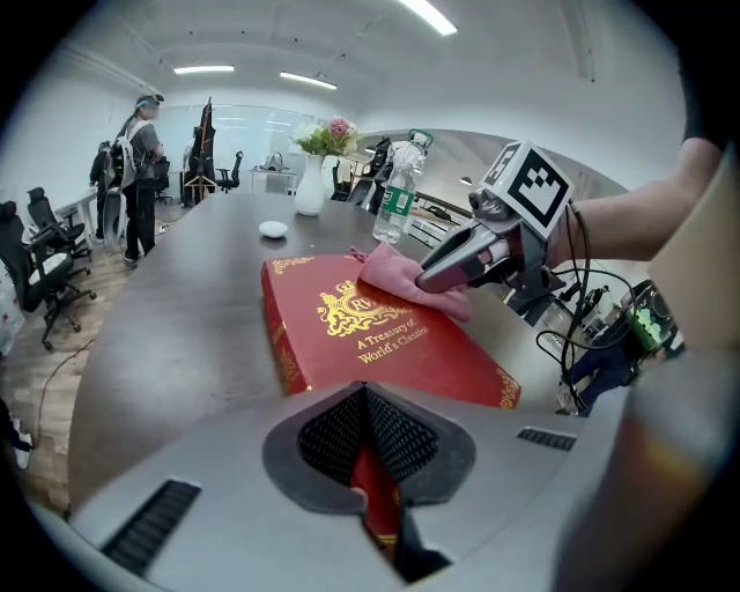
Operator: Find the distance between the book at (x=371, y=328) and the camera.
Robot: 15.9 cm
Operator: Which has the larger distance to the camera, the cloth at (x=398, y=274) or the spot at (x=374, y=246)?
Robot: the spot at (x=374, y=246)
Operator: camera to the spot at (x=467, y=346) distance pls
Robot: 16.5 cm
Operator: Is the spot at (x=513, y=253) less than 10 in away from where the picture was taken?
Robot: yes
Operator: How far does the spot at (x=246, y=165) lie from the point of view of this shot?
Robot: 305.1 cm
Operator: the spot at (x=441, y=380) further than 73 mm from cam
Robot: yes
